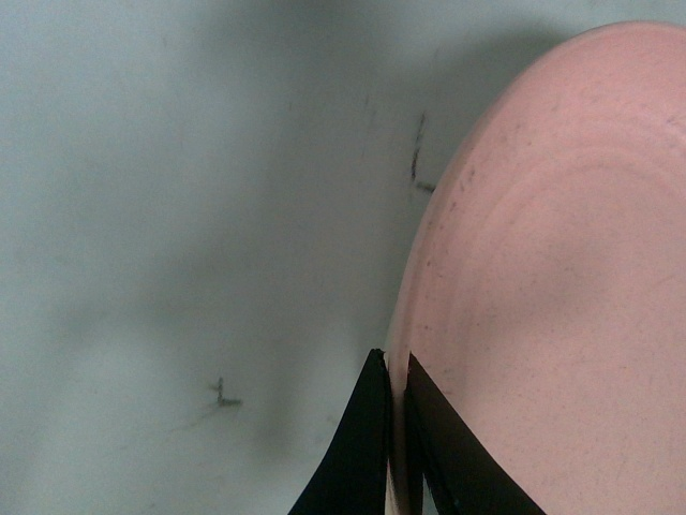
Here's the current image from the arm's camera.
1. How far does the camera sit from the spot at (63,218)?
13 cm
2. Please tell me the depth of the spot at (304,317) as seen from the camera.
15 cm
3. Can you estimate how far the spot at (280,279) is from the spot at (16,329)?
8 cm
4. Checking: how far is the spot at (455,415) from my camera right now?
8 cm
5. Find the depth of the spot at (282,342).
14 cm
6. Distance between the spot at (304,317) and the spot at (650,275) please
13 cm
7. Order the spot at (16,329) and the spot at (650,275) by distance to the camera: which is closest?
the spot at (16,329)
